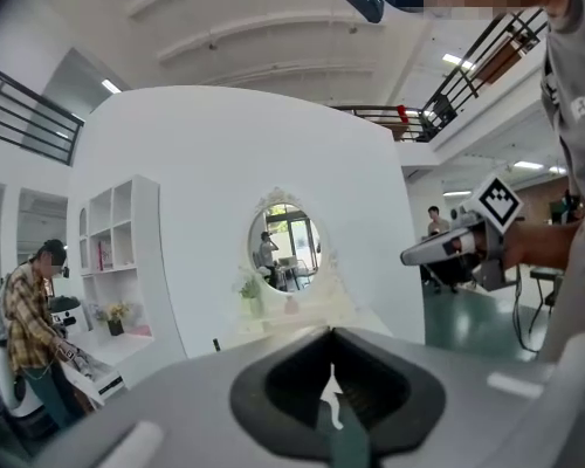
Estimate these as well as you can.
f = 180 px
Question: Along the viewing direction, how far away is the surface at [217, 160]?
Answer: Approx. 123.6 centimetres.

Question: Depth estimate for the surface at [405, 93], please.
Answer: Approx. 325.2 centimetres.

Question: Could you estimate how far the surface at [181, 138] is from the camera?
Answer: Approx. 130.9 centimetres.

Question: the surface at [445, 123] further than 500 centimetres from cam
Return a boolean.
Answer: False

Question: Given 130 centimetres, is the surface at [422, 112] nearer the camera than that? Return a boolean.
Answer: False

